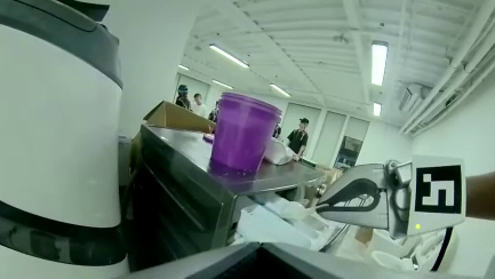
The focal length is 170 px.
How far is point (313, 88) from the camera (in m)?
4.448
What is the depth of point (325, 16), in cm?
180.8
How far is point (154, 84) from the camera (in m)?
1.352
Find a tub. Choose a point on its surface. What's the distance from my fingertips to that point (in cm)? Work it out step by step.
Where the fingertips would meet: at (269, 237), depth ~ 11.0 cm
Tub: at (244, 132), depth ~ 38.6 cm
Forward = object depth - fingertip depth = 38.6 - 11.0 = 27.6 cm
Right of the fingertips ~ -3.8 cm
Down from the fingertips ~ -11.2 cm
Distance = sqrt(forward**2 + right**2 + down**2) = sqrt(27.6**2 + (-3.8)**2 + (-11.2)**2) = 30.0 cm
